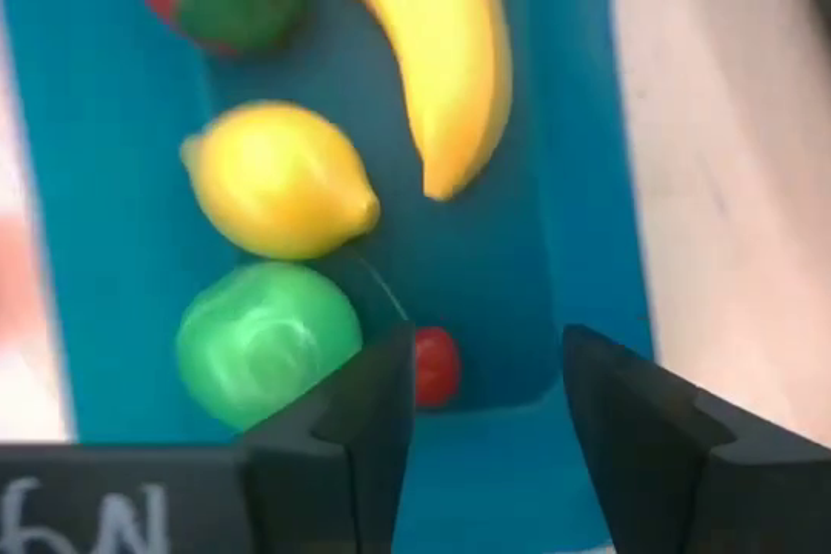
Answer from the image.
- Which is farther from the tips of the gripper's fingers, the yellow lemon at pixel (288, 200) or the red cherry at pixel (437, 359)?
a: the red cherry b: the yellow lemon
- b: the yellow lemon
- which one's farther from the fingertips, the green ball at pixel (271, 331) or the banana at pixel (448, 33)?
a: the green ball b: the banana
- b: the banana
